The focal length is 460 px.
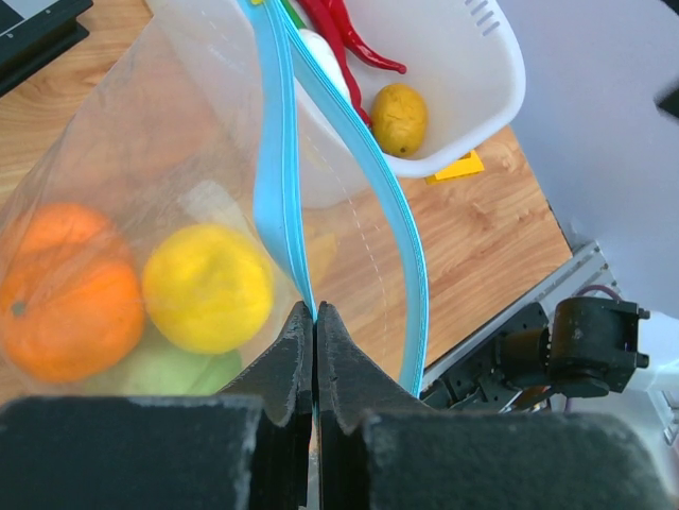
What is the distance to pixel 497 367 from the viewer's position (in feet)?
1.717

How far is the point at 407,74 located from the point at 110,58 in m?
0.310

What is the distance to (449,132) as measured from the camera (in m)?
0.477

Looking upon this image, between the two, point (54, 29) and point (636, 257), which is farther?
point (636, 257)

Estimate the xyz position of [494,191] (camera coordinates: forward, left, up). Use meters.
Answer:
(0.624, -0.208, 0.085)

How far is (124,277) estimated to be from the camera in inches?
9.46

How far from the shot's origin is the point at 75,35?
0.366m

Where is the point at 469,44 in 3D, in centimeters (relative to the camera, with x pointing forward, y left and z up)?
(47.4, -13.3, 21.5)

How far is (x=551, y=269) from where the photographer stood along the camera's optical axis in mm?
649

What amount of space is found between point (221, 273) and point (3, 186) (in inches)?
7.78

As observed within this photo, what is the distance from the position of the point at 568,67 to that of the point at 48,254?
703 mm

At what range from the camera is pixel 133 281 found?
0.242m

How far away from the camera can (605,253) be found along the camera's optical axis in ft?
2.399

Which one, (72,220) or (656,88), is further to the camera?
(656,88)

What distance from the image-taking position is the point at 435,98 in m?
0.510

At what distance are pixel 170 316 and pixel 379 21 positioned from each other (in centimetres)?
43.5

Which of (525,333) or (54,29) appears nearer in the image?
(54,29)

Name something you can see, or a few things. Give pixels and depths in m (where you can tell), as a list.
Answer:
- yellow lemon [207, 287]: 0.239 m
- green cabbage [170, 372]: 0.249 m
- teal zipper [281, 159]
- yellow fruit [399, 119]: 0.487 m
